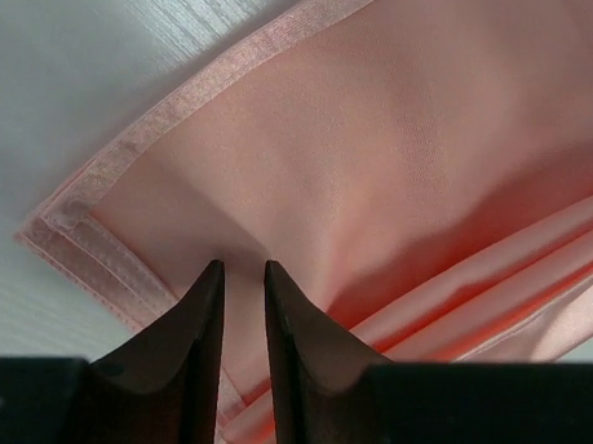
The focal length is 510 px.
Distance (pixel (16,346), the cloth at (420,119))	13.3 cm.
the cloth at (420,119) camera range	14.7 cm.
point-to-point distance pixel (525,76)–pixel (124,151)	11.7 cm.
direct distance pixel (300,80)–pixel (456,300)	9.8 cm.
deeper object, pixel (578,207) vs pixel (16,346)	Pixel (578,207).
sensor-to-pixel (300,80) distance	13.0 cm.
